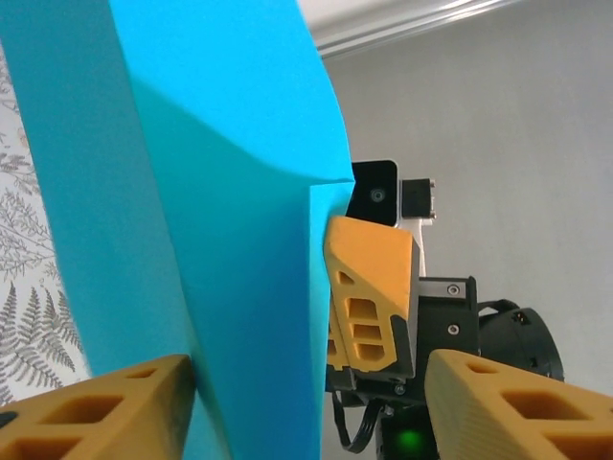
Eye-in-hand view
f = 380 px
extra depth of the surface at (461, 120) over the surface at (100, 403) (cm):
62.4
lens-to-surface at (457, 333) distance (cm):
17.2
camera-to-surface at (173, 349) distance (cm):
9.8
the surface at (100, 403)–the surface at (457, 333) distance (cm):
15.0
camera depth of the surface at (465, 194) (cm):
68.4
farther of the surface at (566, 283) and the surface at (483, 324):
surface at (566, 283)
